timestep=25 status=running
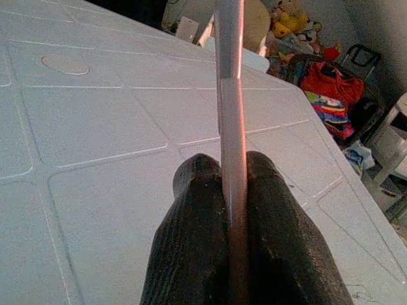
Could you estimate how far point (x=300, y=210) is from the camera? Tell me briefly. From the viewpoint of this photo, point (x=300, y=210) is 6.9cm away.
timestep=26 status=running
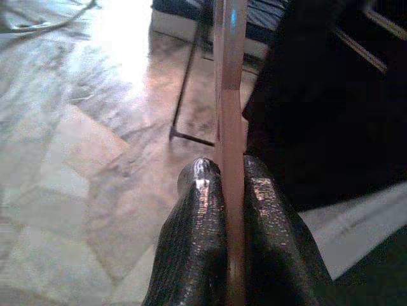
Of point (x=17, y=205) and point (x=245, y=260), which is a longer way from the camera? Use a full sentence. Of the pair point (x=17, y=205) and point (x=245, y=260), the one farther out is point (x=17, y=205).
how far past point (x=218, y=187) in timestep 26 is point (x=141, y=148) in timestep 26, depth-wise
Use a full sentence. Point (x=141, y=148) in timestep 26 sits deeper in the scene than point (x=218, y=187) in timestep 26, by 91.2cm.
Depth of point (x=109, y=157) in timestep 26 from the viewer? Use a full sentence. The distance from the camera to point (x=109, y=157) in timestep 26 is 92.4cm.
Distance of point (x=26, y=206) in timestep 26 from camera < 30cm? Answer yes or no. No.
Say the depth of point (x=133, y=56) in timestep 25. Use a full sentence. Relative to the camera, point (x=133, y=56) in timestep 25 sits at a depth of 39.8cm.
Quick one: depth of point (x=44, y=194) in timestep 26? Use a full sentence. In camera coordinates, point (x=44, y=194) in timestep 26 has a depth of 79.6cm.
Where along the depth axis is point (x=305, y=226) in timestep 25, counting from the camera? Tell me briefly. The depth at point (x=305, y=226) in timestep 25 is 6.4cm.
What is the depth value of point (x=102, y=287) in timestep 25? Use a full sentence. The distance from the camera to point (x=102, y=287) in timestep 25 comes out to 12.9cm.
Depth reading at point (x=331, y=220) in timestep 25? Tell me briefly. The depth of point (x=331, y=220) in timestep 25 is 25.2cm.
